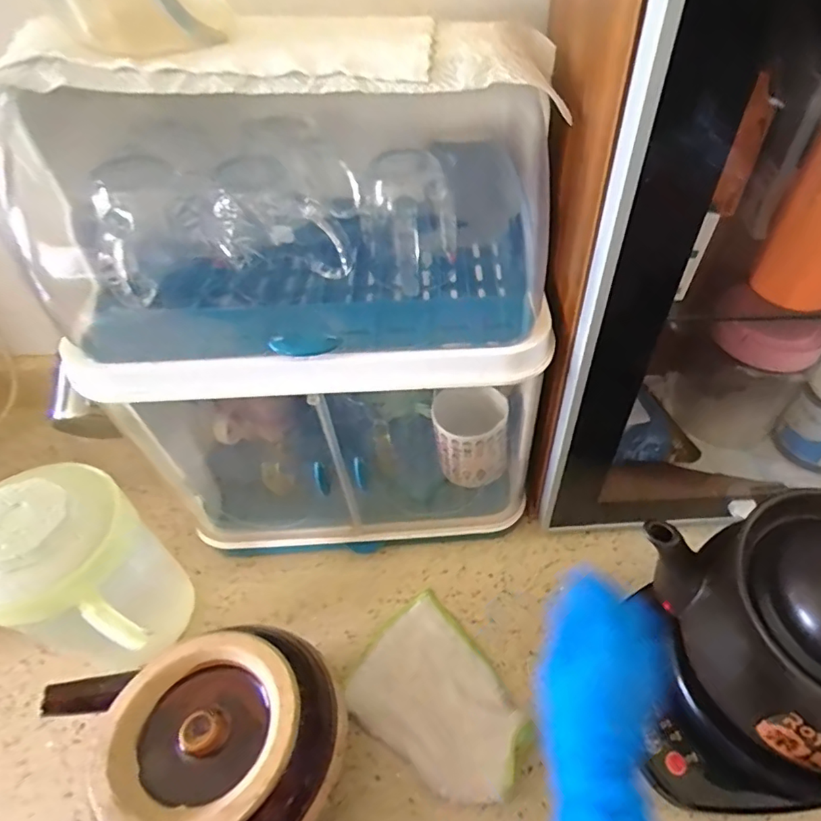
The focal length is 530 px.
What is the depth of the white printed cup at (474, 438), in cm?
59.5
